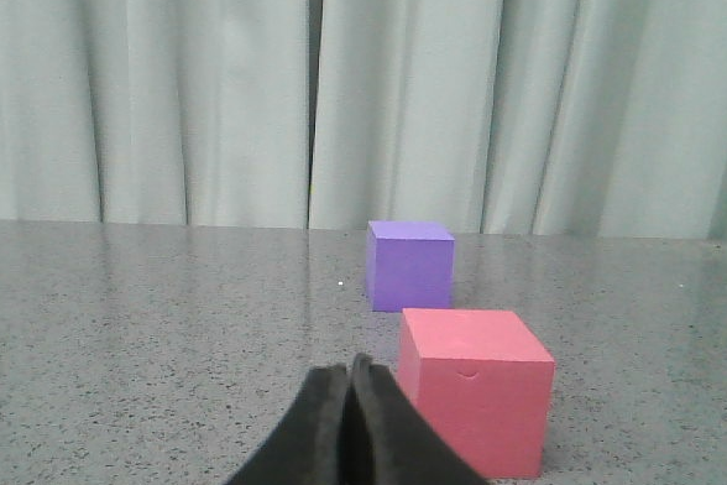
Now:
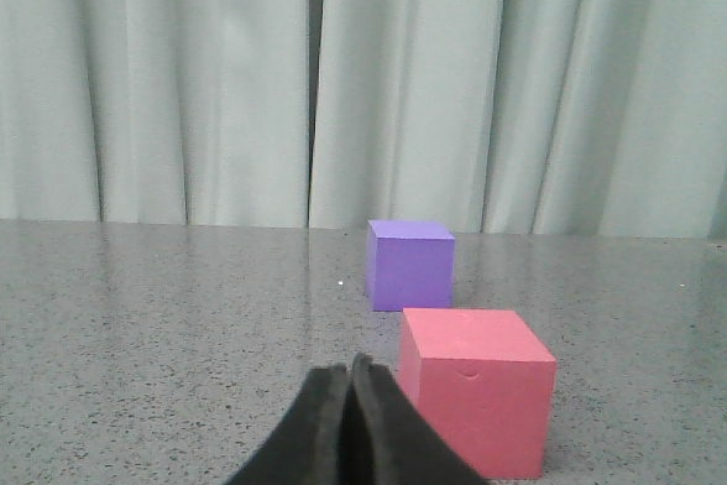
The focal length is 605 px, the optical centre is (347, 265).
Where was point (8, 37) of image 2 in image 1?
[8, 38]
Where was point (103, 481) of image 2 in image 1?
[103, 481]
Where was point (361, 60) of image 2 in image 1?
[361, 61]
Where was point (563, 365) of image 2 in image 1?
[562, 365]
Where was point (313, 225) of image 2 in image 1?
[313, 226]
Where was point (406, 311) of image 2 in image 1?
[405, 311]
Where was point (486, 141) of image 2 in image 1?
[486, 142]
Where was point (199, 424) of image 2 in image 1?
[199, 424]
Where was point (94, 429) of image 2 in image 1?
[95, 429]
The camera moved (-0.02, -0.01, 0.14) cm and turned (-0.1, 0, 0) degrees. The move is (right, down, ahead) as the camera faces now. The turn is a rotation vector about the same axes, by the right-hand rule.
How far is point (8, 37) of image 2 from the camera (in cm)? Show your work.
In image 1: (8, 38)
Lens distortion: small
Corrected for the turn = (8, 38) rotated by (0.1, 0, 0) degrees = (8, 37)
Parallax in x = 8 − 8 = 0 px, too small to triangulate
Estimated depth ≈ 64.2 cm
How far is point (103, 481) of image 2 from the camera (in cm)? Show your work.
In image 1: (103, 481)
Lens distortion: small
Corrected for the turn = (103, 481) rotated by (0.1, 0, 0) degrees = (103, 480)
Parallax in y = 480 − 481 = -1 px, too small to triangulate
Estimated depth ≈ 26.6 cm
